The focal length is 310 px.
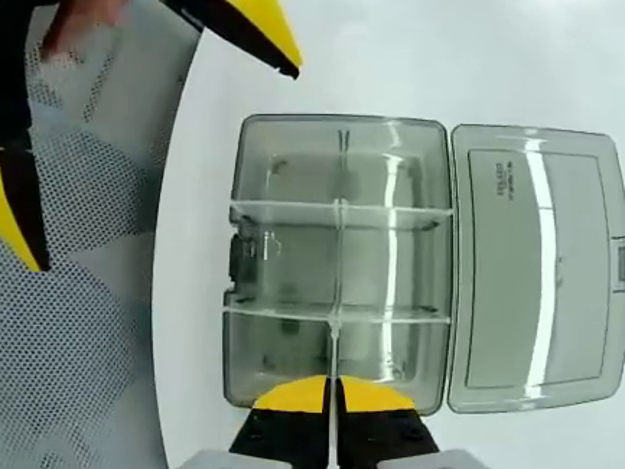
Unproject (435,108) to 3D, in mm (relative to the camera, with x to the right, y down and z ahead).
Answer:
(92, -96, 204)

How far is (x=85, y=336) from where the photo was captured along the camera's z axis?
0.567 feet

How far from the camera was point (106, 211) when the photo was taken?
199 millimetres

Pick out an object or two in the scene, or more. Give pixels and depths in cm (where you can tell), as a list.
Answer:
- mesh chair [54,367]
- divider [334,323]
- white table [472,20]: 21.7 cm
- fixture [337,259]: 19.1 cm

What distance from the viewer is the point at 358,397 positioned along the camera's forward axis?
87mm

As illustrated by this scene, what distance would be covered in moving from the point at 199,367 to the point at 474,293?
0.18m

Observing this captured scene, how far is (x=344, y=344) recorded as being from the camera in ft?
0.60

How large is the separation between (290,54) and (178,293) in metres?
0.17

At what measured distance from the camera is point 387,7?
22.5 cm

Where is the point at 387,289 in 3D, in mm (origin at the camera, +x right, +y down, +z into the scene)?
(47, 34, 185)

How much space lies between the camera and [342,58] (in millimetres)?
217

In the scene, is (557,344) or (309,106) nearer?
(557,344)

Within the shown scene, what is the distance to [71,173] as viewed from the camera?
0.17 m

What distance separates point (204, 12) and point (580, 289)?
0.23 meters

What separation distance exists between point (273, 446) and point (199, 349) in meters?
0.15

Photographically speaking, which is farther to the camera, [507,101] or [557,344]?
[507,101]

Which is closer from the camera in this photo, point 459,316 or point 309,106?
point 459,316

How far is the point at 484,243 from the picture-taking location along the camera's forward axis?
14.9cm
